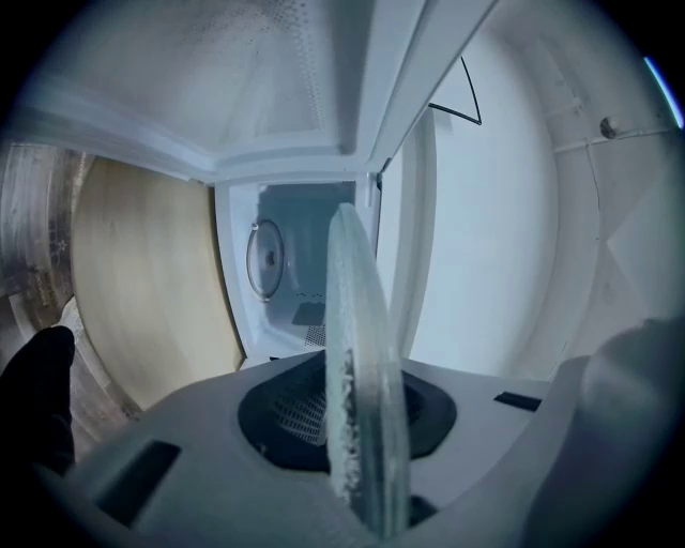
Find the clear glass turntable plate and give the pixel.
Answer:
(359, 354)

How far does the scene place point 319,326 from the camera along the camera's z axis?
0.34 metres

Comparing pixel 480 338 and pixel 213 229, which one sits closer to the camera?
pixel 213 229

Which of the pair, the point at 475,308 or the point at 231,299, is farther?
the point at 475,308

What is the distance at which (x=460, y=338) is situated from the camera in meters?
1.00

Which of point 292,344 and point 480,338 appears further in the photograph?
point 480,338

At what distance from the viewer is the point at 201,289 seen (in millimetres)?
198

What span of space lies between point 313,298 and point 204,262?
0.986 feet

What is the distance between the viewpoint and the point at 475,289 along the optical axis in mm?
901

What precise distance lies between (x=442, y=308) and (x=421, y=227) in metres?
0.54

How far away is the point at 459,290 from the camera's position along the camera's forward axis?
0.90m

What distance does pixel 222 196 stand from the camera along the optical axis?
0.18m

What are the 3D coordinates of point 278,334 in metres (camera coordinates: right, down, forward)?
(-0.132, 0.129, 0.308)

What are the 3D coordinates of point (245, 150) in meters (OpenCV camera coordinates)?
(-0.093, -0.117, 0.119)

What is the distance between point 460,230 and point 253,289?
3.443ft

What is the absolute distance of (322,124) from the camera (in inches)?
3.79

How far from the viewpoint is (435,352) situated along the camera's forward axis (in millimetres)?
1016

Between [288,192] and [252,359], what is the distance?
1.237 ft
